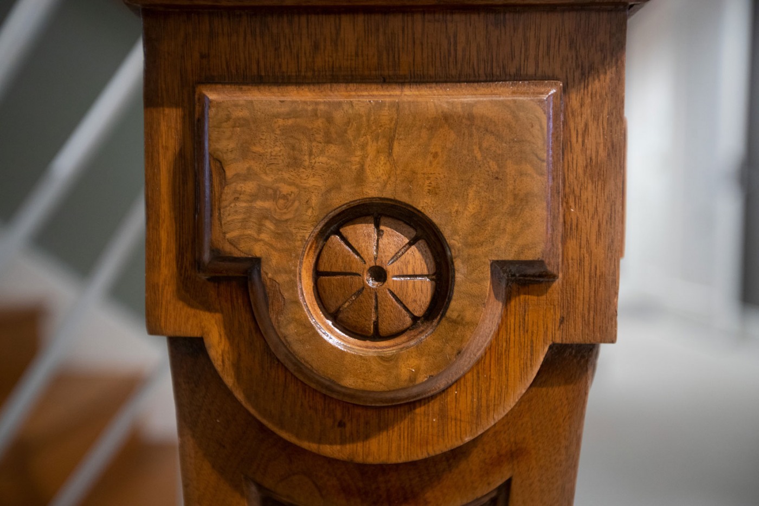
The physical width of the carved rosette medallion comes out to 5.1 centimeters.
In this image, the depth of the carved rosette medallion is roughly 27.0 centimeters.
